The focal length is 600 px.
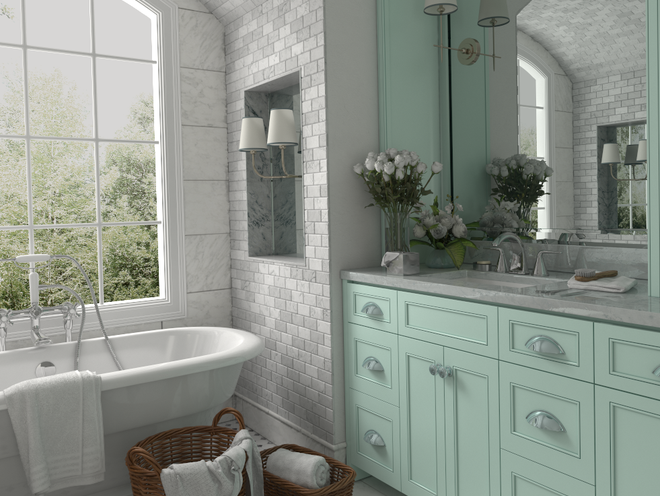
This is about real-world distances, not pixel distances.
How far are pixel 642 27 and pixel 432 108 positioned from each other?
1.22 metres

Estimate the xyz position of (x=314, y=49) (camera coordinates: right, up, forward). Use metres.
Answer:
(-0.08, 1.07, 3.17)

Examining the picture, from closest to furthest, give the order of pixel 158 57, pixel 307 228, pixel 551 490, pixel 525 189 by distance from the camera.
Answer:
pixel 551 490
pixel 525 189
pixel 307 228
pixel 158 57

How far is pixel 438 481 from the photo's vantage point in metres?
2.70

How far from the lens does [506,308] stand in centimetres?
233

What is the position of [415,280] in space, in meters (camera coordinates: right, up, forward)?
(0.39, -0.15, 2.75)

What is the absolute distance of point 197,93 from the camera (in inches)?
156

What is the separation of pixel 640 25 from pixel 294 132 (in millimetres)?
1796

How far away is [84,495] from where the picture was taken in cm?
284

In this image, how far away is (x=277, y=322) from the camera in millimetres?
3673

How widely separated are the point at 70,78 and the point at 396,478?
7441 millimetres

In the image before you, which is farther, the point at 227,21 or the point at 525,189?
the point at 227,21

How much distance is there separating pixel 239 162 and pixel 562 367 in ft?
8.34

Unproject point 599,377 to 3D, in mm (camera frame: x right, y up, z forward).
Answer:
(907, -432, 2026)

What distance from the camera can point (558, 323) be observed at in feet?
7.03

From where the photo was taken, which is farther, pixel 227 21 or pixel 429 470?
pixel 227 21

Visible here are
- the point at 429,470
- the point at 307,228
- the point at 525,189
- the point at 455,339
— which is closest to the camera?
the point at 455,339

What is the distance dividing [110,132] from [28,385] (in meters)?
6.77

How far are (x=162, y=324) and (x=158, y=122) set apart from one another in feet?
4.32

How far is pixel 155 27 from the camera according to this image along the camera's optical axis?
150 inches

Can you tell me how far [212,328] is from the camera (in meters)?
3.66

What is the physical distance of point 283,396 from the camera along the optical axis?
3.66m

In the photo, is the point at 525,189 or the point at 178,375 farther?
the point at 525,189
